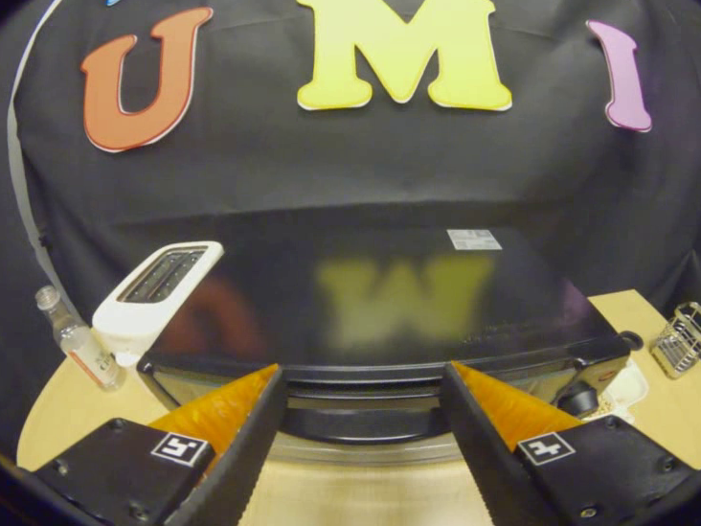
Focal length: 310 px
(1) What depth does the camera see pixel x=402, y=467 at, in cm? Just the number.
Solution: 23.9
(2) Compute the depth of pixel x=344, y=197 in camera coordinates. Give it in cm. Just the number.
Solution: 47.2
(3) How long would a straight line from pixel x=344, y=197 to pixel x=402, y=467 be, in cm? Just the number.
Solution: 42.6
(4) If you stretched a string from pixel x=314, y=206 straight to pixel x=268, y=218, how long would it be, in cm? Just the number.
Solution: 7.9
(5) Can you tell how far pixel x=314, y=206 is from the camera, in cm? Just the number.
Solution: 47.6
